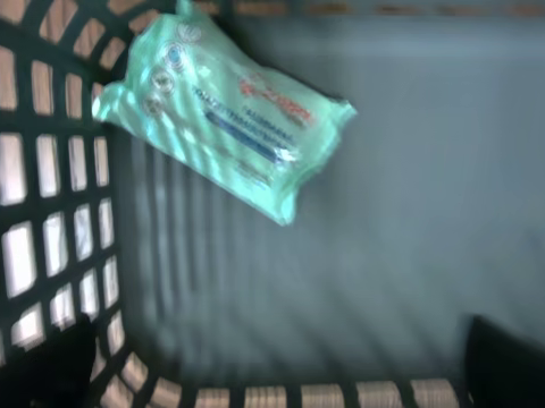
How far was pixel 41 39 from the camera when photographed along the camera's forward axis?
0.160 metres

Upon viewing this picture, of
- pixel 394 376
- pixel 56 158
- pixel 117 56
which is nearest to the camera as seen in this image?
pixel 56 158

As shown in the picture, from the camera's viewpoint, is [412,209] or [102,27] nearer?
[102,27]

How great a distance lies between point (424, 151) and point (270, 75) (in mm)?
110

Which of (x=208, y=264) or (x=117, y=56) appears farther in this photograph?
(x=208, y=264)

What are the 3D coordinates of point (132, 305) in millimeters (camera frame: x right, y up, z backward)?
(-92, -67, -241)

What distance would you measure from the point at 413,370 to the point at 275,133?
0.189 metres

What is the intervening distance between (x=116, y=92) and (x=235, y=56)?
6.8 cm

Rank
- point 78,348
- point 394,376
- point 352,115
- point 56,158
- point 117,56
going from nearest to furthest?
1. point 78,348
2. point 56,158
3. point 117,56
4. point 352,115
5. point 394,376

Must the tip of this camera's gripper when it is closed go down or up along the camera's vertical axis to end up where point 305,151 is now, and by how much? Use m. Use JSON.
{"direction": "up", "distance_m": 0.064}

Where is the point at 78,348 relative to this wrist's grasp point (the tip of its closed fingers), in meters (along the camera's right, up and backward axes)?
(-0.046, 0.000, 0.008)

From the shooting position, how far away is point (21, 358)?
70 mm

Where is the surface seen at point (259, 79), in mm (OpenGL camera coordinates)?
(-7, 68, -201)

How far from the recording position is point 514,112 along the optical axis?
0.234 m

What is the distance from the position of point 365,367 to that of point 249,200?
14.4cm

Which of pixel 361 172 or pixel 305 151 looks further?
pixel 361 172

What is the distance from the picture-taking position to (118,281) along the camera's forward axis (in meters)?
0.230

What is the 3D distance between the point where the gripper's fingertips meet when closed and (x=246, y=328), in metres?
0.164

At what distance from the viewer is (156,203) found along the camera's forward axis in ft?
0.779

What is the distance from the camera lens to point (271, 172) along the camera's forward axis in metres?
0.212

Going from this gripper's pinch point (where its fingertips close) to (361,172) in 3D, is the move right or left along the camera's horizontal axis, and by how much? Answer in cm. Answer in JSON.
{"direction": "right", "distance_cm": 5.8}

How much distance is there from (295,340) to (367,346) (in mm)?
50

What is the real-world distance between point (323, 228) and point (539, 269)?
0.154m

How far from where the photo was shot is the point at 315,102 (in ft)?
0.683

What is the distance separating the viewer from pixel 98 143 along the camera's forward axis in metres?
0.213

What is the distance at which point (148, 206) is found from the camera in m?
0.237

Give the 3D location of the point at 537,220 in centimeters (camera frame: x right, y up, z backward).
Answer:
(17.9, -1.1, -24.5)
